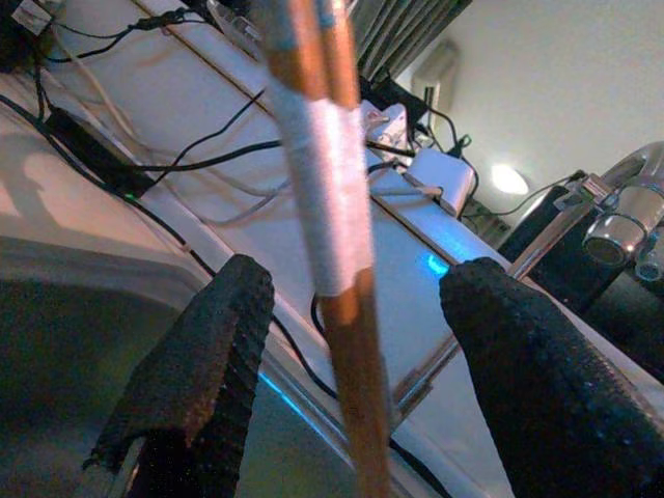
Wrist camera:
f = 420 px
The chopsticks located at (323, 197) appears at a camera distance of 6 cm.
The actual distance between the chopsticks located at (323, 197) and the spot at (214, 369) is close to 3 cm.
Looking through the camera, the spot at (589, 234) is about 23 cm away.
